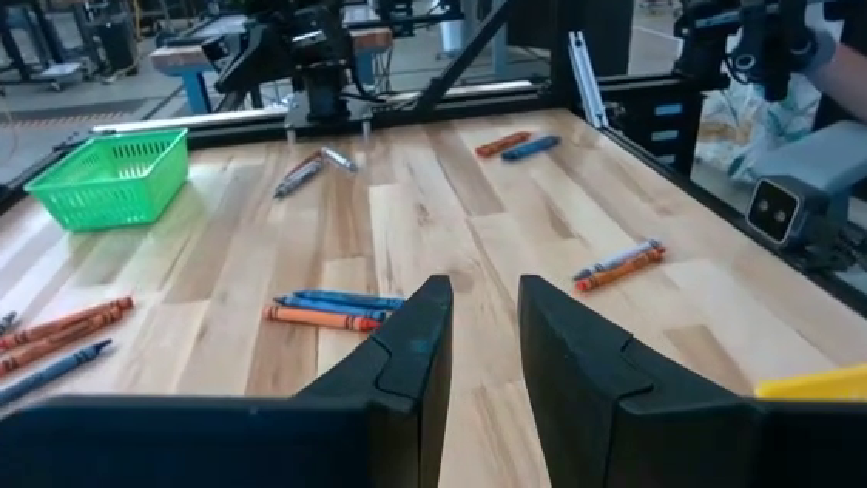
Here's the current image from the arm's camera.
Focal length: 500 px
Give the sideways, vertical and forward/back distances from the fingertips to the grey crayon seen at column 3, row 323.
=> Left: 34.3 cm, then down: 14.9 cm, then forward: 22.4 cm
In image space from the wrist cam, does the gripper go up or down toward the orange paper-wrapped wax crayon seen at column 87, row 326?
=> Down
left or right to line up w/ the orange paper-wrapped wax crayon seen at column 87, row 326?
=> Left
